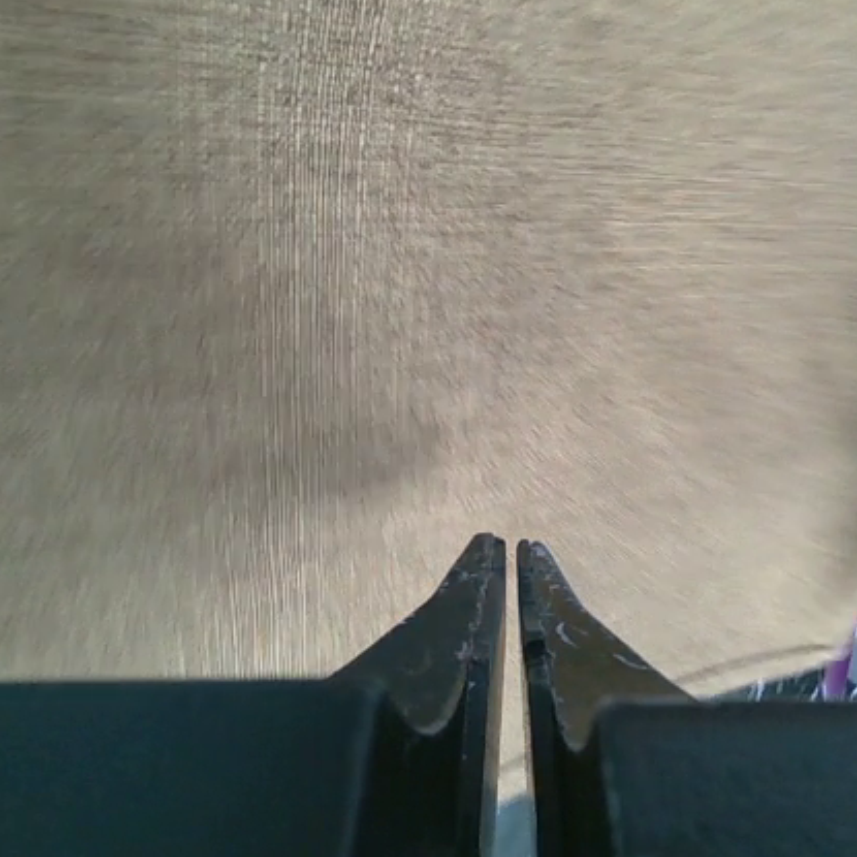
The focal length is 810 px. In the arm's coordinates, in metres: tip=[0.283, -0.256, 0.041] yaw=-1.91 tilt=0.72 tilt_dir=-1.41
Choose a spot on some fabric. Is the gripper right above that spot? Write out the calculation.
Fabric: at (296, 269)
Going straight down, the gripper lands at: (428, 484)
Error right in the image ~ -0.022 m
Error up in the image ~ 0.051 m
Image right, in the arm's axes = (cos(yaw), sin(yaw)) = (cos(-1.91), sin(-1.91)) = (-0.333, -0.943)
Image up, in the arm's axes = (-sin(yaw), cos(yaw)) = (0.943, -0.333)
Move = error right * image right + error up * image up = -0.022 * (-0.333, -0.943) + 0.051 * (0.943, -0.333) = (0.055, 0.004) m
Goal = tip + move = (0.283, -0.256) + (0.055, 0.004) = (0.338, -0.252) m
Length of the move = sqrt(0.055**2 + 0.004**2) = 0.055 m
Lined up (within 0.02 m)? 0.055 >= 0.02, so no
